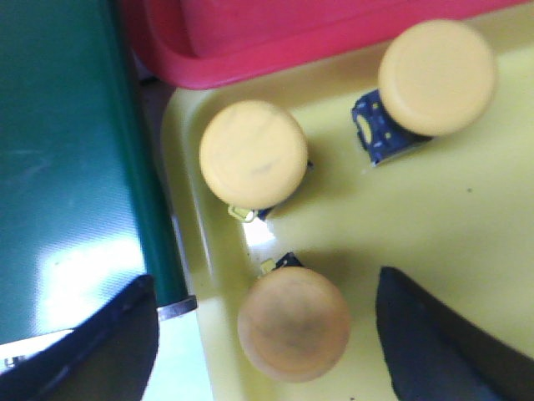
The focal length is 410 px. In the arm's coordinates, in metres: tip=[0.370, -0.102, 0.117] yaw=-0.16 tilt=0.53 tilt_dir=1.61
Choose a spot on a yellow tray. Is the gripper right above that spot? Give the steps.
Yellow tray: pixel (444, 213)
Where the gripper would land: (282, 295)
Error right in the picture ≈ 0.076 m
Error up in the picture ≈ 0.033 m
Picture right, in the arm's axes = (cos(yaw), sin(yaw)) = (cos(-0.16), sin(-0.16)) = (0.987, -0.159)
Picture up, in the arm's axes = (-sin(yaw), cos(yaw)) = (0.159, 0.987)
Move = error right × picture right + error up × picture up = 0.076 × (0.987, -0.159) + 0.033 × (0.159, 0.987) = (0.080, 0.020) m
Target = tip + move = (0.370, -0.102) + (0.080, 0.020) = (0.450, -0.082) m
Length of the move = √(0.080² + 0.020²) = 0.082 m
Lined up (within 0.02 m)? 0.082 ≥ 0.02, so no
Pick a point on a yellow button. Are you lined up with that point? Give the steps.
Yellow button: pixel (438, 68)
Where the gripper would land: (282, 295)
Error right in the picture ≈ 0.055 m
Error up in the picture ≈ 0.075 m
Picture right, in the arm's axes = (cos(yaw), sin(yaw)) = (cos(-0.16), sin(-0.16)) = (0.987, -0.159)
Picture up, in the arm's axes = (-sin(yaw), cos(yaw)) = (0.159, 0.987)
Move = error right × picture right + error up × picture up = 0.055 × (0.987, -0.159) + 0.075 × (0.159, 0.987) = (0.066, 0.065) m
Target = tip + move = (0.370, -0.102) + (0.066, 0.065) = (0.436, -0.037) m
Length of the move = √(0.066² + 0.065²) = 0.093 m
Lined up (within 0.02 m)? 0.093 ≥ 0.02, so no
